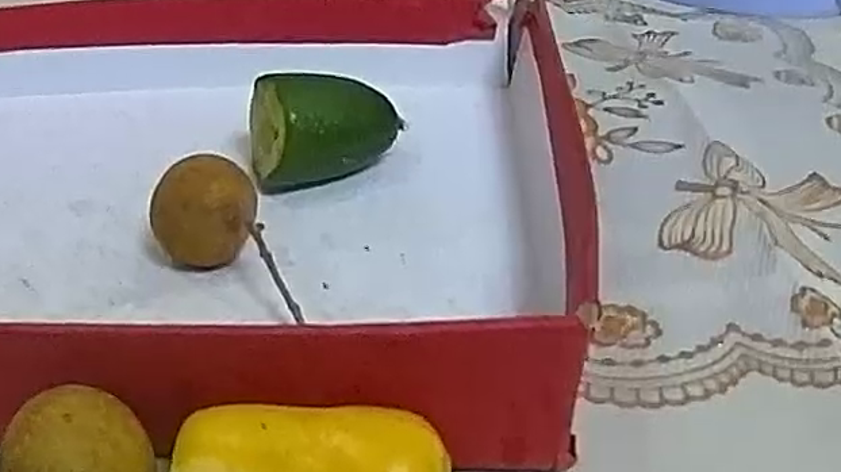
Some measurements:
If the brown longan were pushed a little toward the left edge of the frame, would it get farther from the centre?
Yes.
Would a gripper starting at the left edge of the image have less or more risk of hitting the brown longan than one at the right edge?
More.
